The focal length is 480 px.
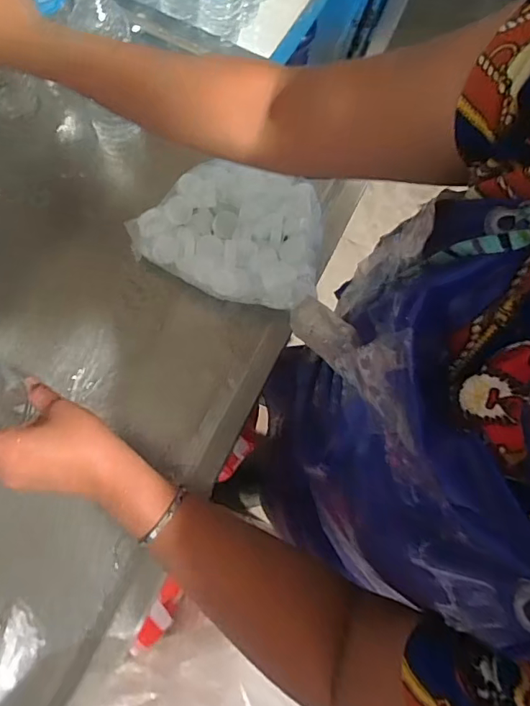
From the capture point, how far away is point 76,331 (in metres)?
0.509

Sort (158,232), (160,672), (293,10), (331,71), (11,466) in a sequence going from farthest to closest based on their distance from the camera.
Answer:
(293,10) > (158,232) > (160,672) > (11,466) > (331,71)

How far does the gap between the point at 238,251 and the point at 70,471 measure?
26.0cm

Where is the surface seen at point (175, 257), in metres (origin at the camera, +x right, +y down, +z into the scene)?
(-0.101, -0.111, 0.500)

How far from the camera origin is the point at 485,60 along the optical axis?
9.51 inches

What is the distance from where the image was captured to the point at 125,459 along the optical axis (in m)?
0.380

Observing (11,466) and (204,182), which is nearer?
(11,466)

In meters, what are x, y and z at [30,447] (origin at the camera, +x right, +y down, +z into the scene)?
(-0.180, 0.064, 0.361)

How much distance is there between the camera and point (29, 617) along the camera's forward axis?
0.462 m

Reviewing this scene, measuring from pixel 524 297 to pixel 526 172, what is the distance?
60 millimetres

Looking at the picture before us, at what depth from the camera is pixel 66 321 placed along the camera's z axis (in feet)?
1.671

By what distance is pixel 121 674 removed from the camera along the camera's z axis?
0.435m

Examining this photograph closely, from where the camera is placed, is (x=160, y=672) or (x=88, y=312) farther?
(x=88, y=312)

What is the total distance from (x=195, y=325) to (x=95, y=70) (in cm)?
28.0

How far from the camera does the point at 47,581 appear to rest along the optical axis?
0.667 m

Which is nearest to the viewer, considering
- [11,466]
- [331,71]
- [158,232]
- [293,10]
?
[331,71]

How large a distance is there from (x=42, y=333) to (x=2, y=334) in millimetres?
43

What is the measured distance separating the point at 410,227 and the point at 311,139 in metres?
0.098

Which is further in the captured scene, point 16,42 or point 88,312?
point 88,312

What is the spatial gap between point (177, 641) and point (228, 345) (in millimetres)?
265

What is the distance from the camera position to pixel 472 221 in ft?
0.890

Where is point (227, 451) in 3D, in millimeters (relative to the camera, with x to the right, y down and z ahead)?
(-46, 88, 519)

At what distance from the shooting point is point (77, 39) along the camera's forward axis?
0.332 m
